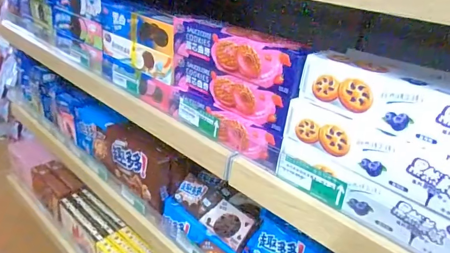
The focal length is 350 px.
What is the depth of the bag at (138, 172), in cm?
78.2
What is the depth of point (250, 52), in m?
0.473
